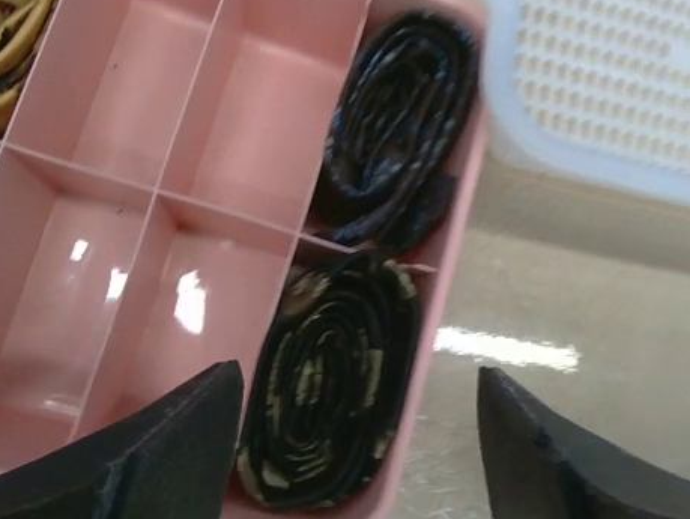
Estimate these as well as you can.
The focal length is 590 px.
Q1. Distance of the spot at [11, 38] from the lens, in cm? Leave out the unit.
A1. 25.0

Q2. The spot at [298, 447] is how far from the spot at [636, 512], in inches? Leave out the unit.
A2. 8.1

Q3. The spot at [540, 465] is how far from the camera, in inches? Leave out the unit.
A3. 3.5

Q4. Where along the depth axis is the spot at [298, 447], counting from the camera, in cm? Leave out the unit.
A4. 25.1

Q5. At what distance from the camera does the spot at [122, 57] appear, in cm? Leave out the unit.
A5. 31.7

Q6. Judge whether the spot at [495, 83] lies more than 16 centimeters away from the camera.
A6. Yes.

